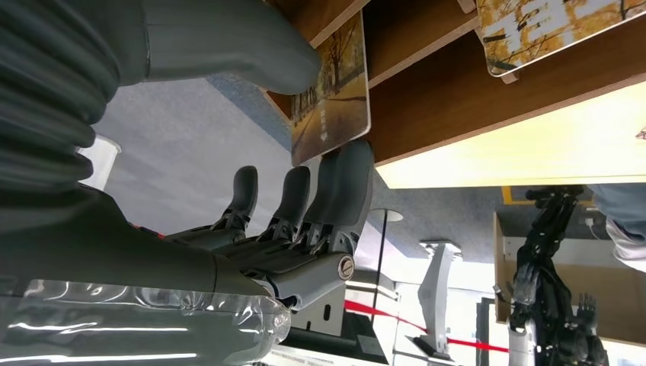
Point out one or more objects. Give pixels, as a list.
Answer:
- card (336, 91)

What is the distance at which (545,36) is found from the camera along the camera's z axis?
3.34 inches

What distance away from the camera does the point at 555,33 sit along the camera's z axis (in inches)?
3.29

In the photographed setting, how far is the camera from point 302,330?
3.130 feet

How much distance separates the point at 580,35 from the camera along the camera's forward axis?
80 millimetres

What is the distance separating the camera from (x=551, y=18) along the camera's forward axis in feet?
0.275

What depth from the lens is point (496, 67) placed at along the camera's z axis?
9.3cm

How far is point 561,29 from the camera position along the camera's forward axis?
8.3cm

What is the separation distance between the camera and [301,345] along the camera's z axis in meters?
0.899
